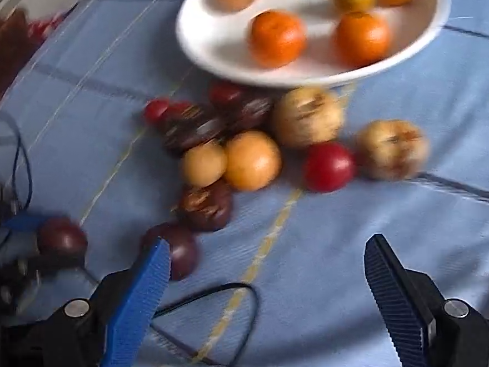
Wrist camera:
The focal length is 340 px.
<question>So if the round white ceramic plate at (209, 35) were to go to where the small peach-coloured fruit at (253, 155) is, what's that move in the camera's left/right, up/down and forward/back? Use cm.</question>
<answer>right by 4.8 centimetres / down by 11.7 centimetres / back by 9.9 centimetres</answer>
<question>Looking at the gripper camera image, is the small peach-coloured fruit at (253, 155) narrower than 2 centimetres?</question>
<answer>no</answer>
